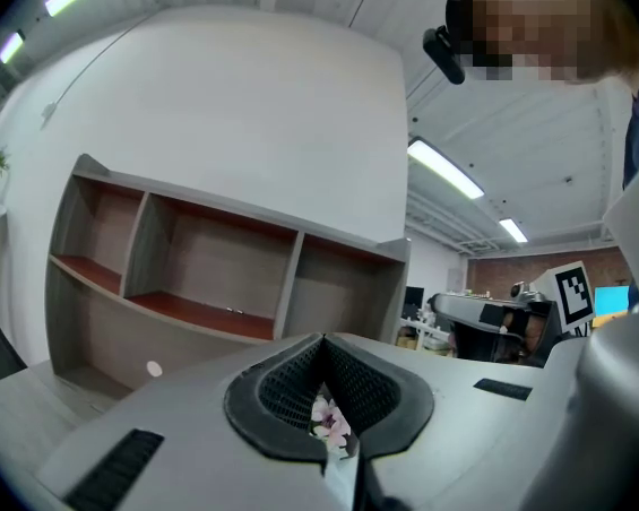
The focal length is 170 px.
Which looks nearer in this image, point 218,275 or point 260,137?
point 218,275

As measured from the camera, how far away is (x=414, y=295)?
9.012 feet

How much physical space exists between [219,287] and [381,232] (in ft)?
1.581

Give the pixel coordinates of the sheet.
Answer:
(343,476)

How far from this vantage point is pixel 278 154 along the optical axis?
0.440m

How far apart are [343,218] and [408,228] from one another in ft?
12.371

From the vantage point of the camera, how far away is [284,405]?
68 millimetres

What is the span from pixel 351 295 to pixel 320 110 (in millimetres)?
630

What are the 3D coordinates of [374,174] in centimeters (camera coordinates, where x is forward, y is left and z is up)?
(52.6, -18.7, 27.2)

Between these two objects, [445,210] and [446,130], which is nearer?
[446,130]

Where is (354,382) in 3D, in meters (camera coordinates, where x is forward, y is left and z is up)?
(0.077, -0.018, -0.067)

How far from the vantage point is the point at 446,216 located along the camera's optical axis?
2918 millimetres

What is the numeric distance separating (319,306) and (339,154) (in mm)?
468

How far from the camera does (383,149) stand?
0.550 meters

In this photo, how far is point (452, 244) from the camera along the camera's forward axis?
12.292ft

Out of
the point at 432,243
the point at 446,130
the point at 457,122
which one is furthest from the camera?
the point at 432,243

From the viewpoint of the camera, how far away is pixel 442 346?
2020mm

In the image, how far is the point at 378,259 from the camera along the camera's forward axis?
1.325 feet
